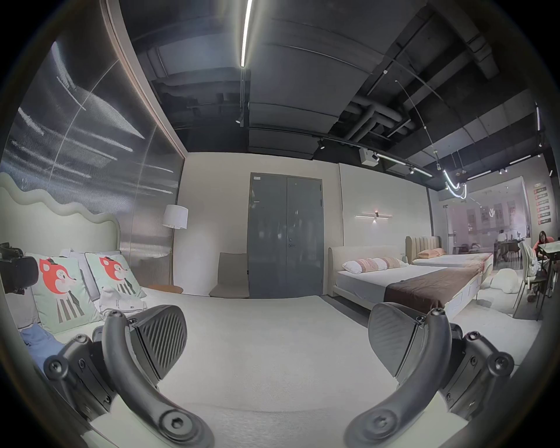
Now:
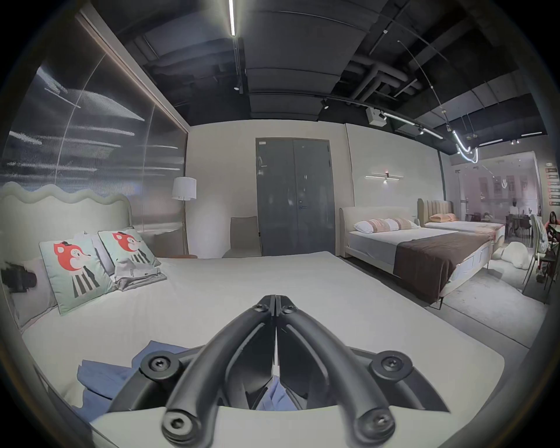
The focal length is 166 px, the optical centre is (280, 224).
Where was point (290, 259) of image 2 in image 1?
[280, 303]
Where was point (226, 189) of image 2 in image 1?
[217, 222]
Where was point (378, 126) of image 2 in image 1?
[370, 166]
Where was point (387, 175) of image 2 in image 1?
[376, 214]
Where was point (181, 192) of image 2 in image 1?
[172, 220]
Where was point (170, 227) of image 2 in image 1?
[158, 251]
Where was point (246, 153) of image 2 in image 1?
[240, 187]
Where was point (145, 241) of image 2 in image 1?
[132, 268]
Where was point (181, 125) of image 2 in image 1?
[179, 150]
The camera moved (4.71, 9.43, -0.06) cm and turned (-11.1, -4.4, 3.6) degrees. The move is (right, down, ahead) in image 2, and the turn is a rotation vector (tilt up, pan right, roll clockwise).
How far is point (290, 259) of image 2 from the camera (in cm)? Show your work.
Match in image 1: (280, 303)
Lens distortion: small
Corrected for the turn = (280, 303) rotated by (11.1, 4.4, -3.6) degrees = (296, 266)
Shift in y = 266 - 259 = 7 px, too small to triangulate
Depth ≈ 127.0 cm
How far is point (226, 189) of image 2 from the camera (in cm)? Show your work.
Match in image 1: (217, 222)
Lens distortion: small
Corrected for the turn = (217, 222) rotated by (11.1, 4.4, -3.6) degrees = (229, 193)
Shift in y = 193 - 189 = 4 px, too small to triangulate
Depth ≈ 282.4 cm
